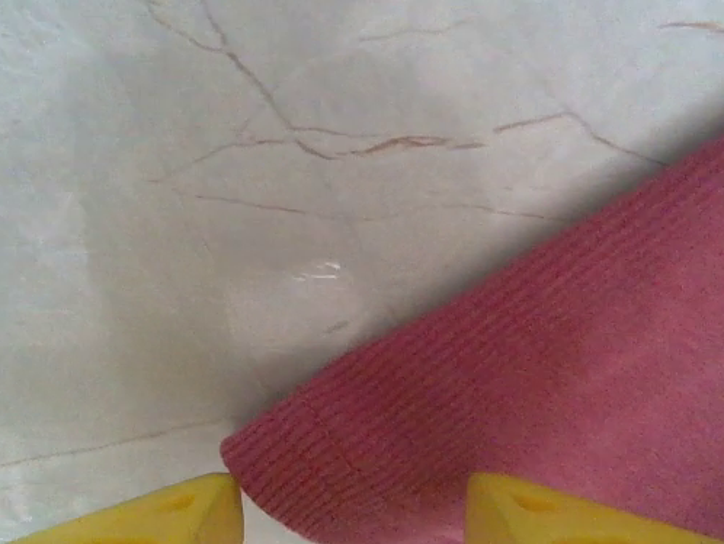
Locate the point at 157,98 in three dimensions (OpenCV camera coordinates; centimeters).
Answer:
(-2.4, -2.1, 6.8)

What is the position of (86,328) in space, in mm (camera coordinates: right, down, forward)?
(-41, 8, 83)

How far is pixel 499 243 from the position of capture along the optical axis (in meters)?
0.09

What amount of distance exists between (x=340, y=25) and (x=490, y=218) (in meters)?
0.03

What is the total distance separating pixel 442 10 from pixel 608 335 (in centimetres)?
6.0

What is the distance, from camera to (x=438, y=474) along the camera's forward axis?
103 millimetres

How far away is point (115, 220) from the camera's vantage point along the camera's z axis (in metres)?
0.07

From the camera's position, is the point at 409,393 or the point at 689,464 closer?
the point at 409,393

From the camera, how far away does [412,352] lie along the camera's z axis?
9.3 cm

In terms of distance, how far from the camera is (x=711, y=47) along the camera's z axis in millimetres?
76

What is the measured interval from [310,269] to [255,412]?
0.099 ft

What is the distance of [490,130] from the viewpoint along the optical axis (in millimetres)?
77

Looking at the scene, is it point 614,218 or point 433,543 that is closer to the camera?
point 614,218

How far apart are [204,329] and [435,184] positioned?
0.134 ft

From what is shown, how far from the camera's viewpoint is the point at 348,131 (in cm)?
7.4

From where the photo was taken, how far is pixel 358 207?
80mm

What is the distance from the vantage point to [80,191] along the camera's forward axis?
0.07 m

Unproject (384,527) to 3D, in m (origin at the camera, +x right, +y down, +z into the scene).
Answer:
(0.004, 0.048, 0.105)

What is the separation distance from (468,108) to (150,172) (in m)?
0.04

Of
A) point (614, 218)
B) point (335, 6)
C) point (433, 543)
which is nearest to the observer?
point (335, 6)

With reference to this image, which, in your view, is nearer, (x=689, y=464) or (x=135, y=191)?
(x=135, y=191)

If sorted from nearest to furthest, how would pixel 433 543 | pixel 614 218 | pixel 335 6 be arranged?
pixel 335 6 < pixel 614 218 < pixel 433 543
